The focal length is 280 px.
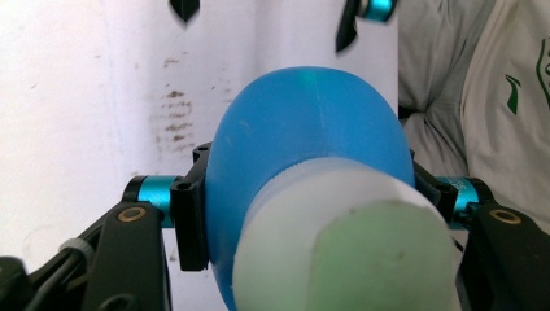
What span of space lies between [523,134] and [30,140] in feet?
1.86

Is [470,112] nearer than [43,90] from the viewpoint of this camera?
No

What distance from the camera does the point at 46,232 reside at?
0.984ft

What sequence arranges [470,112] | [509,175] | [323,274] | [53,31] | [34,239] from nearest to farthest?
[323,274] → [53,31] → [34,239] → [509,175] → [470,112]

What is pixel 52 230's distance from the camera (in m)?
0.30

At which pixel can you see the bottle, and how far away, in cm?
(305, 122), 8.0 cm

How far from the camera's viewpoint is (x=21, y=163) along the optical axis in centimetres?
29.0

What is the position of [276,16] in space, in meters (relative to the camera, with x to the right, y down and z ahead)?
(0.003, -0.144, 0.291)

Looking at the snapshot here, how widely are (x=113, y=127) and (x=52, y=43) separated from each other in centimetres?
10.0

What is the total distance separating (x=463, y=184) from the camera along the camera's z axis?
0.298 feet

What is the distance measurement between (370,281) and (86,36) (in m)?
0.34

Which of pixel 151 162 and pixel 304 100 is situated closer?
pixel 304 100

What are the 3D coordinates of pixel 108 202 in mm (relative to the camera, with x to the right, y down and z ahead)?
(-178, 52, 300)

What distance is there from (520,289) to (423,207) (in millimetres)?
23

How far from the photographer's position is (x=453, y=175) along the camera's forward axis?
421mm

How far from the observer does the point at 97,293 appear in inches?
2.01

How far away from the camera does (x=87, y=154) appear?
11.56 inches

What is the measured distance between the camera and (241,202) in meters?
0.08
